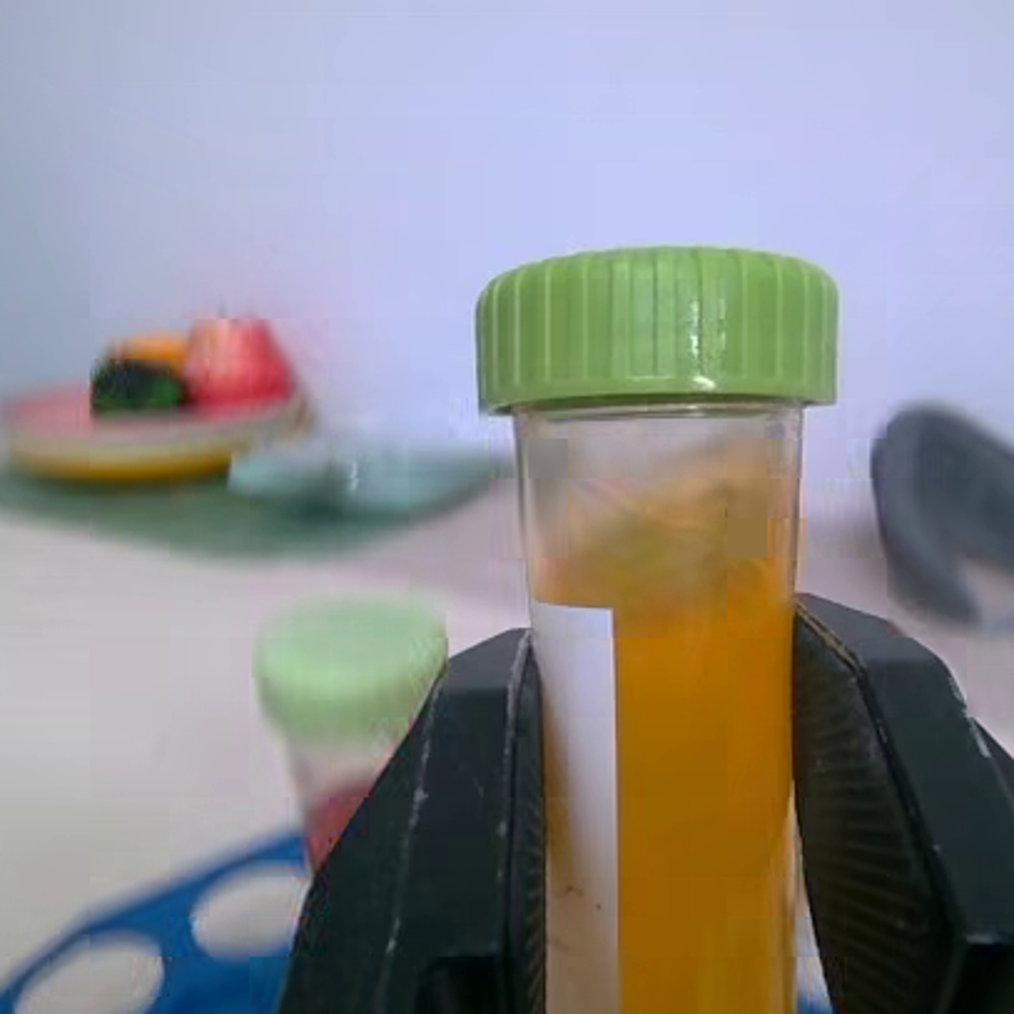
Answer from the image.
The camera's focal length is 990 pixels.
### Please state whether the ribbed green plastic cap at x=656, y=327 is down or up from the yellow tube in the image frame.
Up.

### Does the ribbed green plastic cap at x=656, y=327 come in narrower than 30 mm? Yes or no?
Yes.

